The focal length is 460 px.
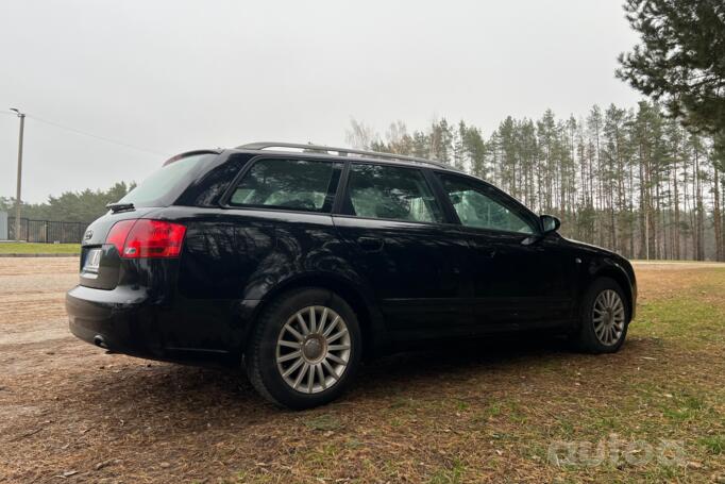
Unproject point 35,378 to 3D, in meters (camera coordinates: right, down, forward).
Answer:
(-2.57, 1.07, 3.58)

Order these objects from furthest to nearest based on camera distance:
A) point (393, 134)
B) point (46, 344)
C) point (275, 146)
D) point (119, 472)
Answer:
point (393, 134) > point (46, 344) > point (275, 146) > point (119, 472)

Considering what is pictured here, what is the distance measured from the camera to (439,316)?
10.9ft

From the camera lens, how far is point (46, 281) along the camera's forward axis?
10.4 metres

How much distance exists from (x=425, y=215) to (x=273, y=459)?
6.62 feet

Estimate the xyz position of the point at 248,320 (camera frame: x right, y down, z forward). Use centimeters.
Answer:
(-67, 46, 267)

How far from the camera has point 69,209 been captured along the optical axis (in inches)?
2783

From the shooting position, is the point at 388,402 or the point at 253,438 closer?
the point at 253,438

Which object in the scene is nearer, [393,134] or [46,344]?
[46,344]

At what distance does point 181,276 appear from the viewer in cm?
255

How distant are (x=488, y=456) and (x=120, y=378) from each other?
9.47 feet

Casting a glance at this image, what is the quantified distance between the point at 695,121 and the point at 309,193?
10.1 metres

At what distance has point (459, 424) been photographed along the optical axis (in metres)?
2.58

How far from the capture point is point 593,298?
169 inches

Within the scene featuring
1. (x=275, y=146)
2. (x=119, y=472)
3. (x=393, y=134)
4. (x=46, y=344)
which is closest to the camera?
(x=119, y=472)

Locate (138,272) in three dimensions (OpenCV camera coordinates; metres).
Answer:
(-1.26, 0.17, 2.56)

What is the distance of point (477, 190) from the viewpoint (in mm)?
3938

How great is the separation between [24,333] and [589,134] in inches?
2291

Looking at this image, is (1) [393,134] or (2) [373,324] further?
(1) [393,134]

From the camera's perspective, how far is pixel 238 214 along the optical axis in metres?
2.75

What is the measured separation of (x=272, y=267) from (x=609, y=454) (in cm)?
203

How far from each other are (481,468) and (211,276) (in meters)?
1.73

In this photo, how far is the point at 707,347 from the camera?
15.1 feet
